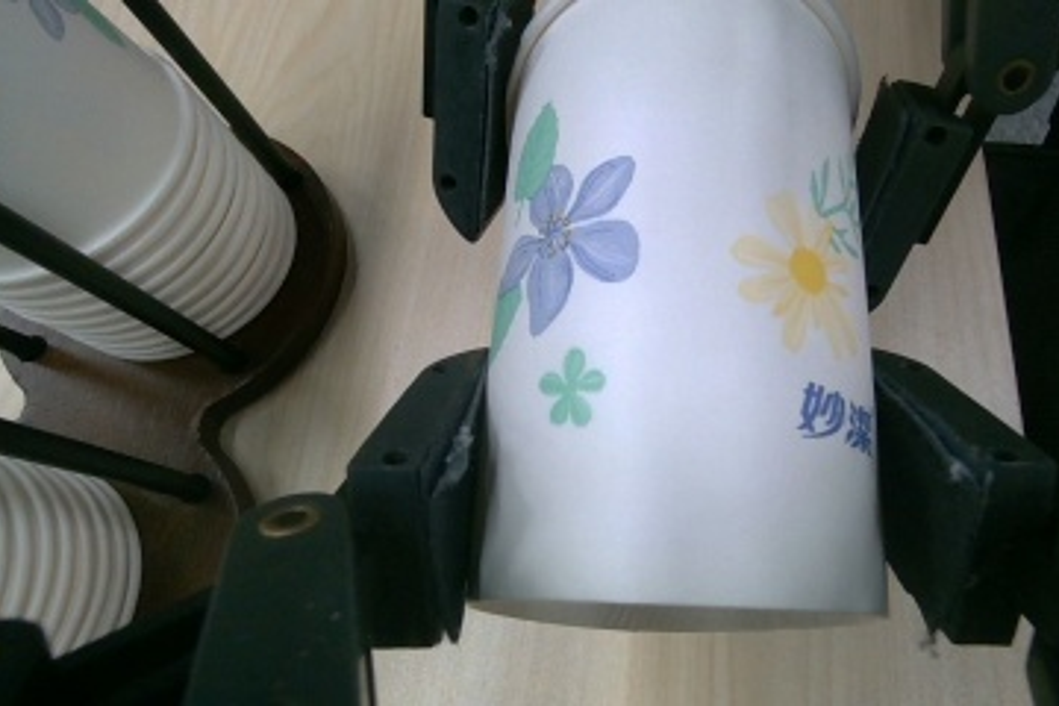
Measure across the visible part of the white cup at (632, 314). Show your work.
Actual span: about 4.3 cm
Opposite edges: (498, 314), (866, 314)
Span in pixels = 866 - 498 = 368 px
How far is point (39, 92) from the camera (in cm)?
12.2
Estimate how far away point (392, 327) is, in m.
0.20
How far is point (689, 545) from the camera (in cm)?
5.8
